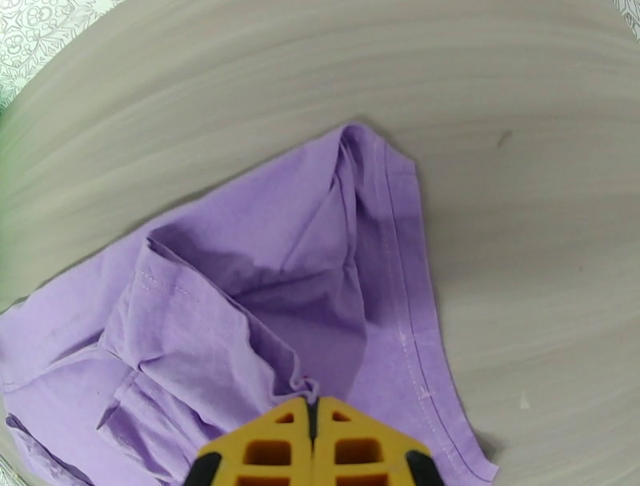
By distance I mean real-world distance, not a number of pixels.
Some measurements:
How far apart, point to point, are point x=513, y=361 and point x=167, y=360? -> 19.3 cm.
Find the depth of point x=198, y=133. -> 20.0 cm.
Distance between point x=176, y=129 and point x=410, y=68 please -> 15.6 cm.
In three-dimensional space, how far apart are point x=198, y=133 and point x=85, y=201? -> 12.5 cm.
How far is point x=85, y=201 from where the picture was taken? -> 22.8 cm.
